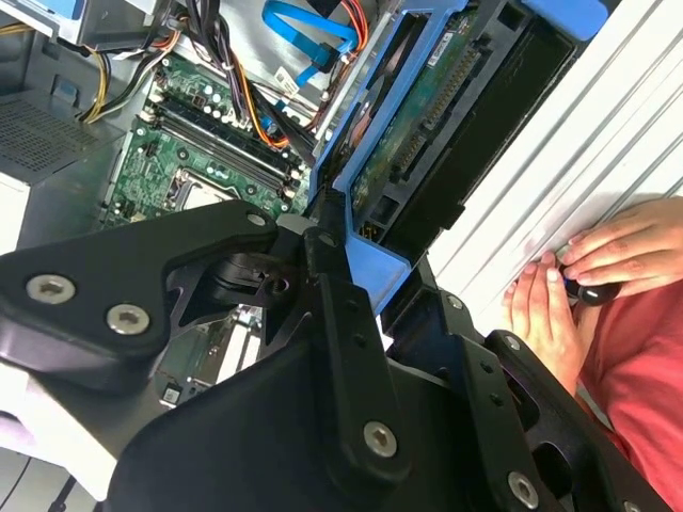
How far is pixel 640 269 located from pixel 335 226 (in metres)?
0.416

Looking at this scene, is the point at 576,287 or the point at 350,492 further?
the point at 576,287

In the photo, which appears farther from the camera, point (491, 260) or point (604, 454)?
point (491, 260)

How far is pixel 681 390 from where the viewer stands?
0.528 m

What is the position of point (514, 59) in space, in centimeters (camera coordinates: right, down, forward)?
(4.6, -5.1, 11.0)

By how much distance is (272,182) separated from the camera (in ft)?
1.412

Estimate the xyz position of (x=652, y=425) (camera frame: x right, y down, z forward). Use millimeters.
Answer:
(409, 226, 547)

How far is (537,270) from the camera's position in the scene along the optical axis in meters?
0.490

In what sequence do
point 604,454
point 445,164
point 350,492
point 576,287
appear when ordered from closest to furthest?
point 350,492 < point 604,454 < point 445,164 < point 576,287

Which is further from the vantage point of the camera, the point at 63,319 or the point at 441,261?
the point at 441,261

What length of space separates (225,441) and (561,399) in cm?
8.3

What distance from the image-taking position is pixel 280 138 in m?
0.385

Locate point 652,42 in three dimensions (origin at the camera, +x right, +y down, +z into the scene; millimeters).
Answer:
(289, -195, 386)

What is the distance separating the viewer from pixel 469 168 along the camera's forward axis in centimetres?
12.4

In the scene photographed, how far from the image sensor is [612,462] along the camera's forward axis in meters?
0.089

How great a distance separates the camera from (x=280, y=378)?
7.7cm

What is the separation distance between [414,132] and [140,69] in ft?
1.166

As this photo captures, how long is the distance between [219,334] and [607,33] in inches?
19.53

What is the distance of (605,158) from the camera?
1.445 ft

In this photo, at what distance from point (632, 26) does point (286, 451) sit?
48.1 cm

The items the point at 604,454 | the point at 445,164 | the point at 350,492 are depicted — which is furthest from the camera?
the point at 445,164

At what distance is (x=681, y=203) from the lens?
443 mm
